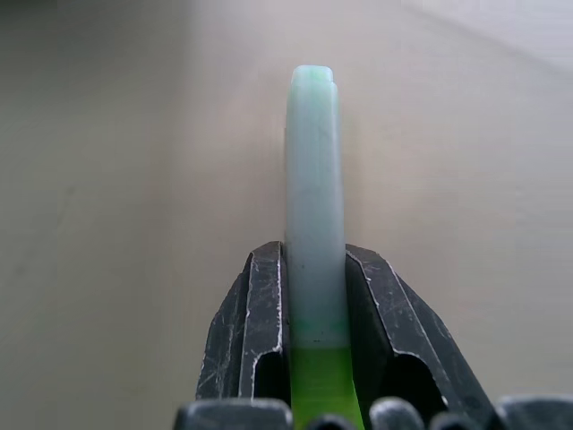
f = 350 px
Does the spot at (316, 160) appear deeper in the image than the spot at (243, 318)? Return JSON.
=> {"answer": true}
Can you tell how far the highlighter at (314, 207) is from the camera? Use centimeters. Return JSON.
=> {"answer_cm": 8.8}
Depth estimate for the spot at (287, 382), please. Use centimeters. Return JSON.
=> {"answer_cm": 6.3}
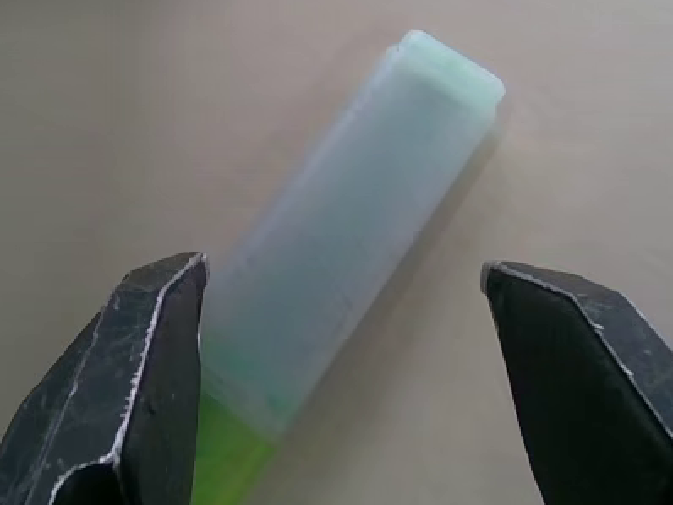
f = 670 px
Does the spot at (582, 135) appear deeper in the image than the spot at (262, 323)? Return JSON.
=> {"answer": true}
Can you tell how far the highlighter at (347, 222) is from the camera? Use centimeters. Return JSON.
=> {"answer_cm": 11.2}
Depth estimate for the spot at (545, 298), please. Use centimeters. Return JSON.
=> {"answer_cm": 8.2}
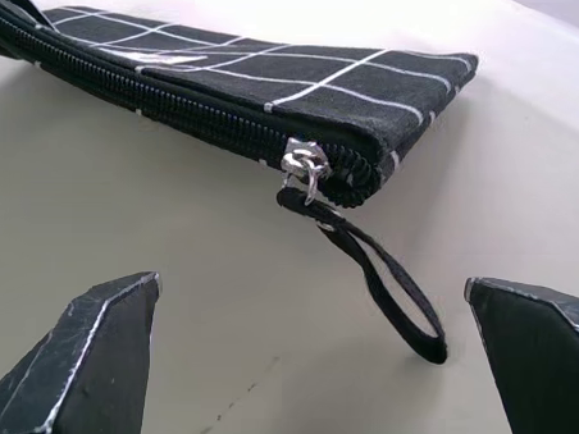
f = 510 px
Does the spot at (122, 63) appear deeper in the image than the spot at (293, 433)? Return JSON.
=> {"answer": true}
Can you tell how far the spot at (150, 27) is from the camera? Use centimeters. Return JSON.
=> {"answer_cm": 21.4}
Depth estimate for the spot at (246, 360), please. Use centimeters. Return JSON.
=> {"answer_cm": 12.4}
